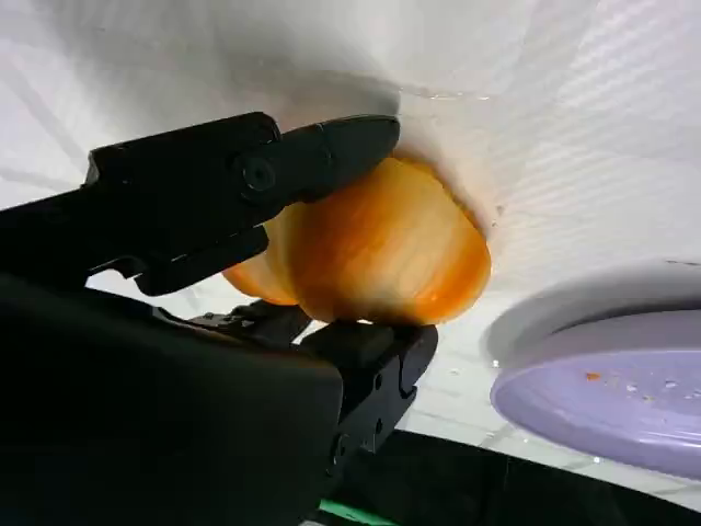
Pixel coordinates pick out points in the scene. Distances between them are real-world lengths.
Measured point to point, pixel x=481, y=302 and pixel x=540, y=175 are 8.2cm apart.
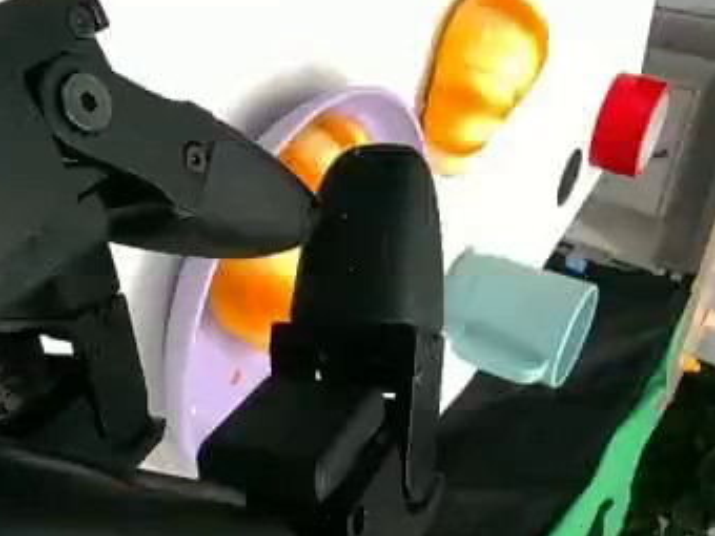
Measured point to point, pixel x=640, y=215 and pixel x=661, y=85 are 163.2cm apart.
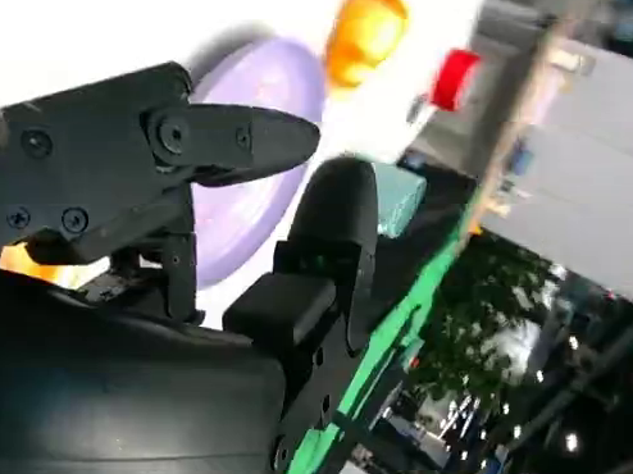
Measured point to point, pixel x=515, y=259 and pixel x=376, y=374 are 313.8cm apart.
